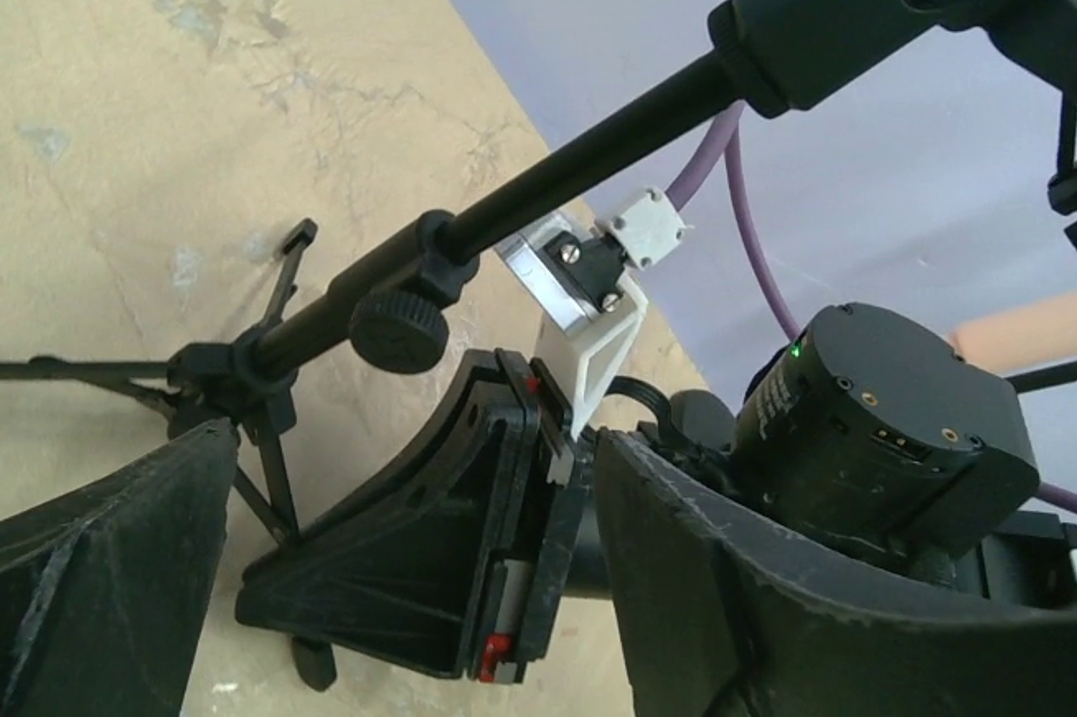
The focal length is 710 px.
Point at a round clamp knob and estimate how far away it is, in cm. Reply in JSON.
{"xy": [396, 322], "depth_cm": 15.1}
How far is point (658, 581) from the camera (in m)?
0.105
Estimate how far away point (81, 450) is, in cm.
24.3
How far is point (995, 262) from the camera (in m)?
0.478
